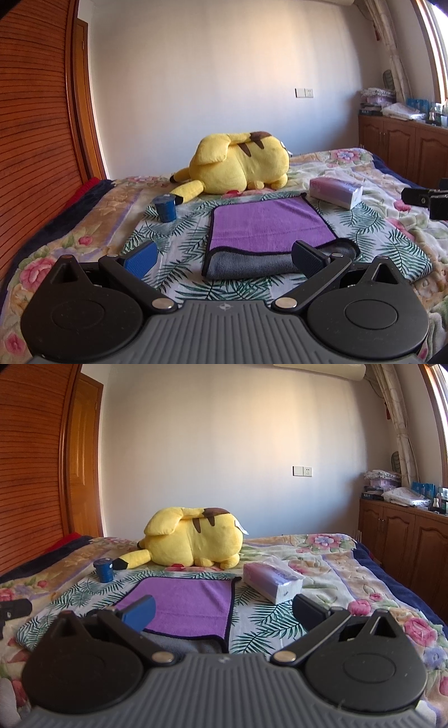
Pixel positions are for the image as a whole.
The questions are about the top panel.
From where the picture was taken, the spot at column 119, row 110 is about 1554 millimetres away.
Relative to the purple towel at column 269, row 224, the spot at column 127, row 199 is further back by 244 millimetres.
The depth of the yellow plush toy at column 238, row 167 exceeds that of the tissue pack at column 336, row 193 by 209 millimetres.
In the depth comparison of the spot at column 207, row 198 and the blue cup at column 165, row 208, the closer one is the blue cup at column 165, row 208.
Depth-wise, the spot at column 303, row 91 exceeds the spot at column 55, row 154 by 948 millimetres.
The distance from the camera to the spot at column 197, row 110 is 1596 millimetres.
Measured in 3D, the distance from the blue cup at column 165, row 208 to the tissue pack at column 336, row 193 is 469 millimetres.
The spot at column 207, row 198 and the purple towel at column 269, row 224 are 277 millimetres apart.
